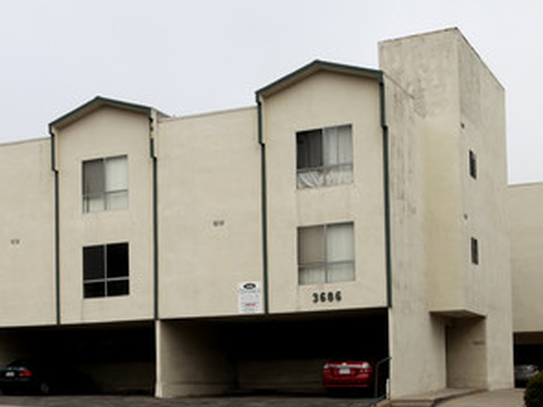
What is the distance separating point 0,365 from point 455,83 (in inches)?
730

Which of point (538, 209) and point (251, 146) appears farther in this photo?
point (538, 209)

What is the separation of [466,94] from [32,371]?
56.7 ft

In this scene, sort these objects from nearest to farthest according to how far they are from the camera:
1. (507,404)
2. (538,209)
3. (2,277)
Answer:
1. (507,404)
2. (2,277)
3. (538,209)

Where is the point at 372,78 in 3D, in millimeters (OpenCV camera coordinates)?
(2983, -3706, 32703)

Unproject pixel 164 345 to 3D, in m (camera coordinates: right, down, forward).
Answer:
(-3.41, 4.53, 34.74)

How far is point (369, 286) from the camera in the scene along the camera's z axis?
105 ft

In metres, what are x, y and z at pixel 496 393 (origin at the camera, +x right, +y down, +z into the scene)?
(7.24, 6.13, 35.88)

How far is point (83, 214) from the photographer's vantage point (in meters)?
36.1

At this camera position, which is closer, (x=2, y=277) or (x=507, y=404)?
(x=507, y=404)

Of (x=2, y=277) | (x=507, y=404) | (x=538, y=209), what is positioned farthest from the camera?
(x=538, y=209)

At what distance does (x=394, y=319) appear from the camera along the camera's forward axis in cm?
3179

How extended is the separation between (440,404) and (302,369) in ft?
30.3

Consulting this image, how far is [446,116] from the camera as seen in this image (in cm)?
3620

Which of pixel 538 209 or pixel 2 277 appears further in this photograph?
pixel 538 209

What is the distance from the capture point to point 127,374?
4181 cm

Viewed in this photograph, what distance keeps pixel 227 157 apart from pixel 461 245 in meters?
8.02

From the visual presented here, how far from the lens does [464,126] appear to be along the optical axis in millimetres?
36751

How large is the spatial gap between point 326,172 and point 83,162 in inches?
339

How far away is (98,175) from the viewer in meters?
36.2

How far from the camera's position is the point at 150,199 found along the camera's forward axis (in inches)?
1382

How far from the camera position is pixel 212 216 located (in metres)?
34.1

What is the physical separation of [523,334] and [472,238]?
18.3m
